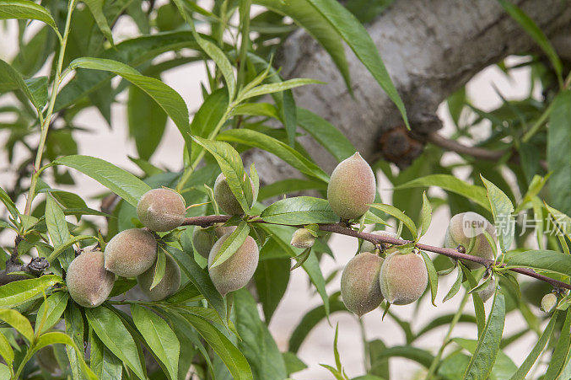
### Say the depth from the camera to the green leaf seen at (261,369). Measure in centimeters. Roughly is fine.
About 58 cm

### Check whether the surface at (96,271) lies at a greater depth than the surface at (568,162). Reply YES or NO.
NO

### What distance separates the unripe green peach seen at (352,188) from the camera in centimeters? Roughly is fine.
About 43 cm

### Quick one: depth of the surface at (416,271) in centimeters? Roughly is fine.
About 43 cm

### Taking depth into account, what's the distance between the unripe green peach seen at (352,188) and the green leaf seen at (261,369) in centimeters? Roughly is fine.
About 19 cm

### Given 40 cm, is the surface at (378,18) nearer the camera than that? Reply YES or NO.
NO

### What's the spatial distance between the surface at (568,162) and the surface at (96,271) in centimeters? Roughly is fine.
About 44 cm

